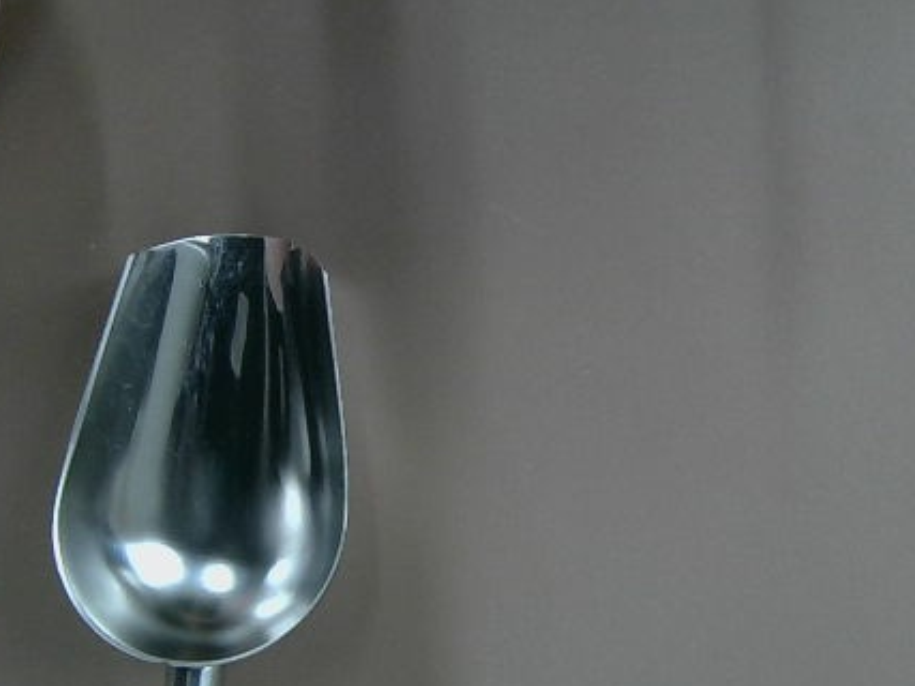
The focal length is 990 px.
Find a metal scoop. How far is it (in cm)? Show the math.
Pixel: (200, 504)
Endpoints: (54, 552), (300, 618)
Apparent span = sqrt((300 - 54)**2 + (618 - 552)**2) = 255 px
Actual span ~ 8.5 cm
Distance from the camera = focal length * actual span / apparent span = 990 * 8.5 / 255 = 33.0 cm
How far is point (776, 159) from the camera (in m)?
0.35
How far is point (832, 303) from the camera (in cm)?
35.9
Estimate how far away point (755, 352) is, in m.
0.36
